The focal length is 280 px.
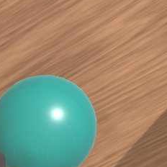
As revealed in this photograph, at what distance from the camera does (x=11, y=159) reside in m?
0.156

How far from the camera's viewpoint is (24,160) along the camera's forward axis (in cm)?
15.4

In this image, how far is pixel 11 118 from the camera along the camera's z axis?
155 mm

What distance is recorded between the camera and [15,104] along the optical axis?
0.158m

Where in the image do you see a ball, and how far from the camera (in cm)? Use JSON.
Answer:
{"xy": [42, 128], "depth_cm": 15.1}

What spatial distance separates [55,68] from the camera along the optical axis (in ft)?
0.679
